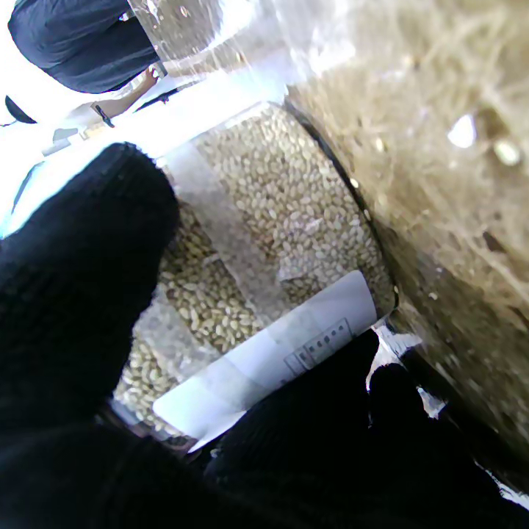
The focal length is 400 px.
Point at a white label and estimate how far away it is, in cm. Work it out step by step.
Location: (205, 405)
Edges: (174, 426), (370, 296)
Apparent size = √((370 - 174)² + (426 - 296)²) = 235 px
Physical size ≈ 6.1 cm
Depth = focal length · physical size / apparent size = 400 · 6.1 / 235 = 10.4 cm
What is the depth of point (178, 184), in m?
0.099
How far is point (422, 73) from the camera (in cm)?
5.5
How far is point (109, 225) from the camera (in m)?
0.072
